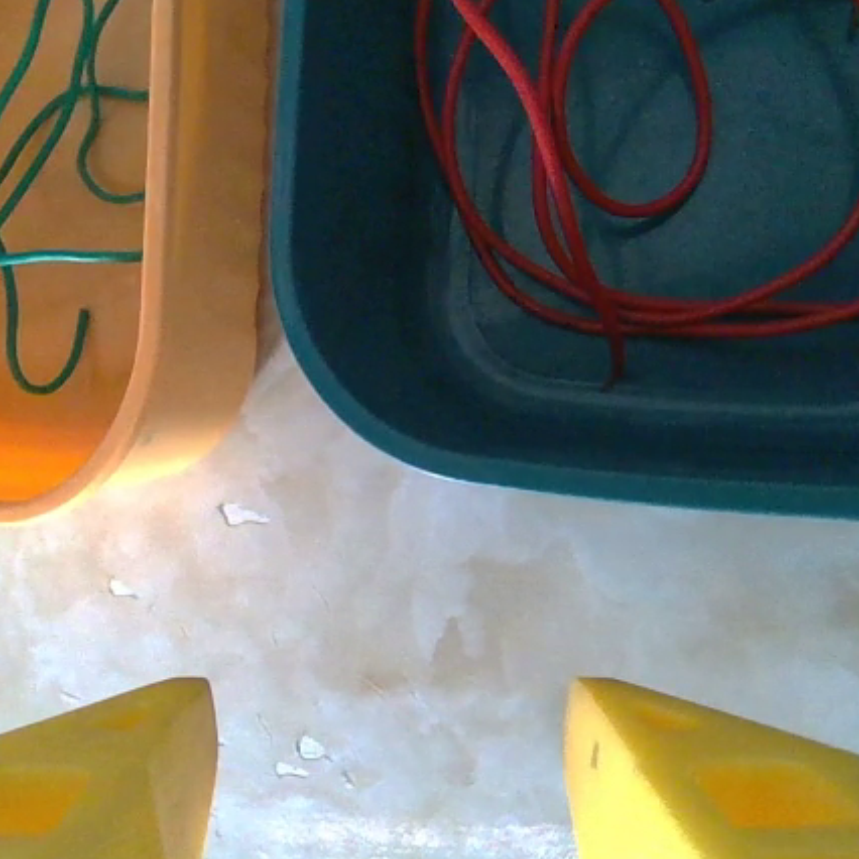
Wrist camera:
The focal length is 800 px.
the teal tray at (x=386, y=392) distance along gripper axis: 10 cm
